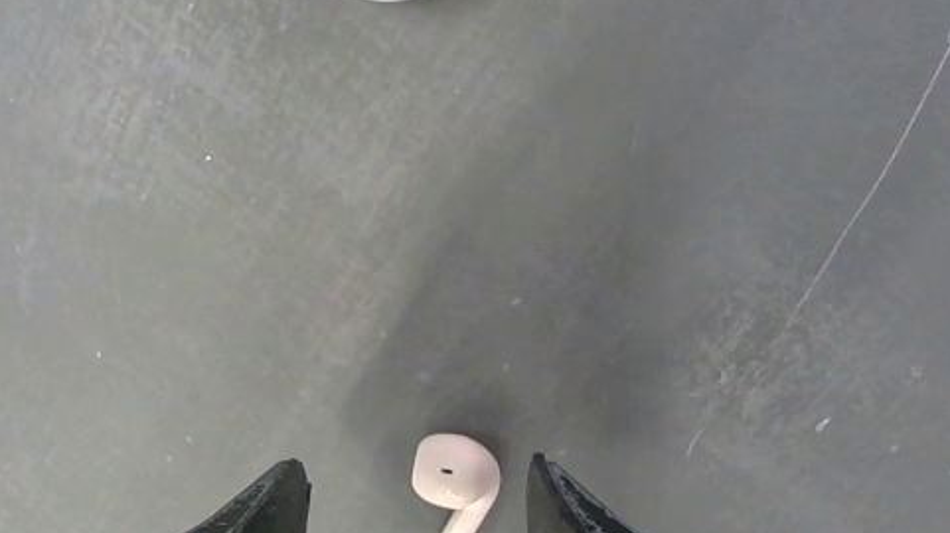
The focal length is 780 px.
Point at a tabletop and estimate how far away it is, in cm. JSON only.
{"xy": [792, 131], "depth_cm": 13.5}
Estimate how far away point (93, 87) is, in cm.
15.6
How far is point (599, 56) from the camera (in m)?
0.14
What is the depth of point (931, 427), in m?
0.15
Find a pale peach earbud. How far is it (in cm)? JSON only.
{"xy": [453, 482], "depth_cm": 15.7}
